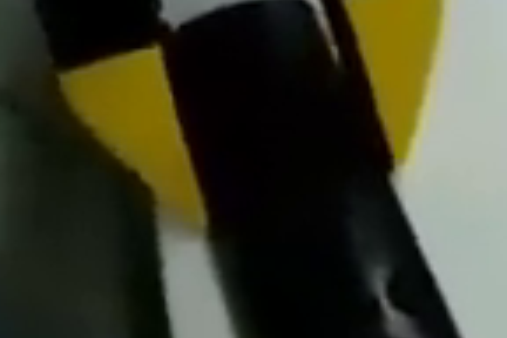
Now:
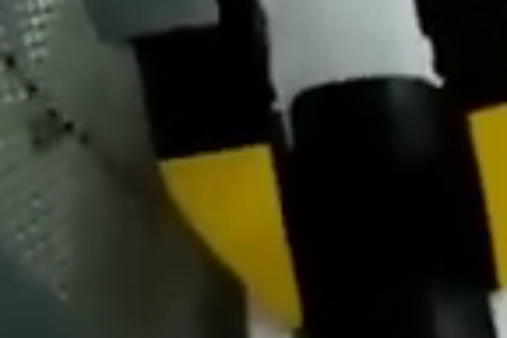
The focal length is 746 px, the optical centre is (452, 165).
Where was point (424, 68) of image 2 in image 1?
out of view
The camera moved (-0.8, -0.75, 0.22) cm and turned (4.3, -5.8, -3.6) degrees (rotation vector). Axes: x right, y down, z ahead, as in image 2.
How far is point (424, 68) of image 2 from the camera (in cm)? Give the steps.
Same point in image 1: out of view, so can't triangulate
Depth by eye ≈ 19.7 cm
